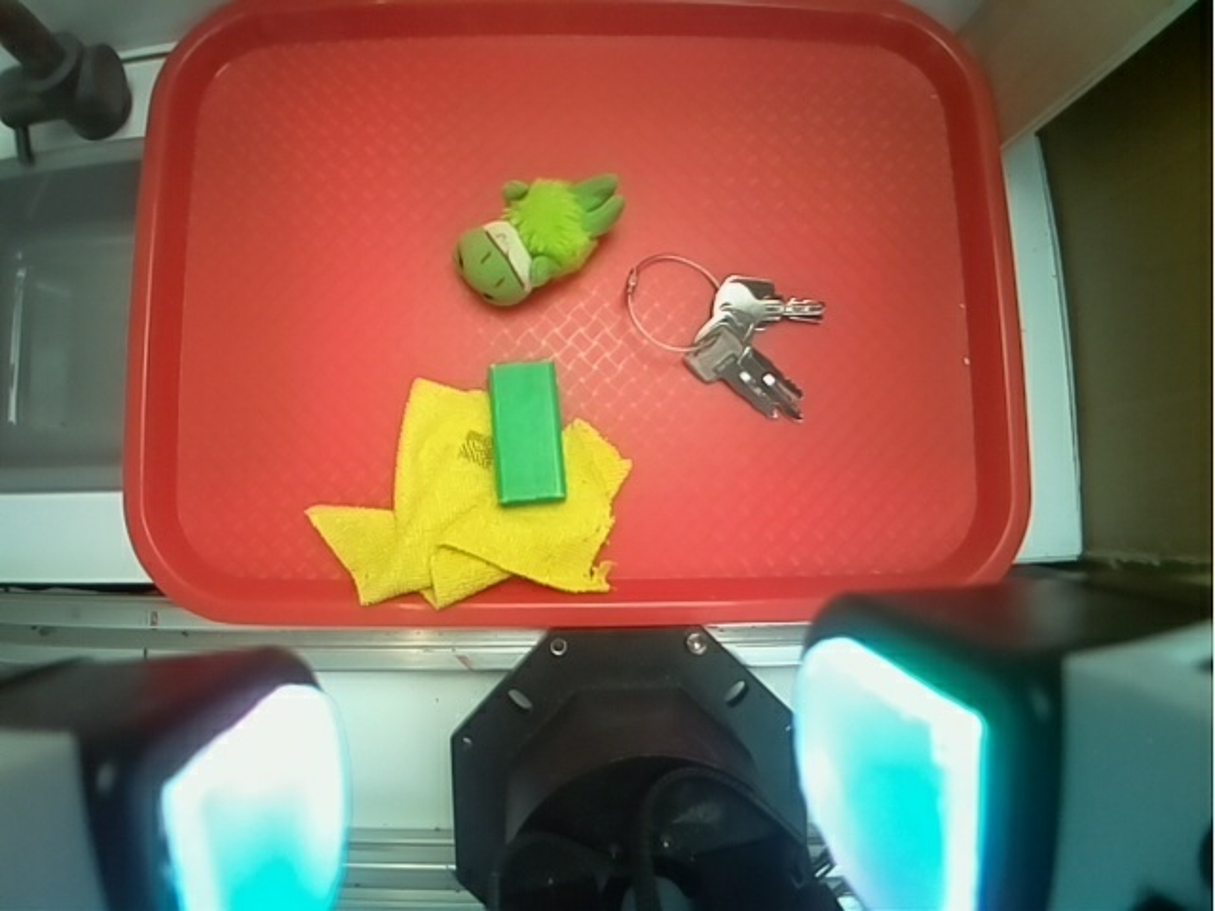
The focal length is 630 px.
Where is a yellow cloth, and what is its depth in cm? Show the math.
Location: (466, 498)
Opposite edges: (445, 605), (487, 395)
Apparent span = sqrt((487 - 445)^2 + (605 - 395)^2) = 214 px
True span ≈ 9.2 cm
Distance = focal length * true span / apparent span = 630 * 9.2 / 214 = 27.1 cm
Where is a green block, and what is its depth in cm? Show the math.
Location: (524, 431)
Opposite edges: (522, 364), (531, 504)
Apparent span = sqrt((531 - 522)^2 + (504 - 364)^2) = 140 px
True span ≈ 5.9 cm
Distance = focal length * true span / apparent span = 630 * 5.9 / 140 = 26.6 cm
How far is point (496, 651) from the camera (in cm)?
27.5
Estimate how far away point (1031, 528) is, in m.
0.307
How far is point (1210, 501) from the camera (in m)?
0.244
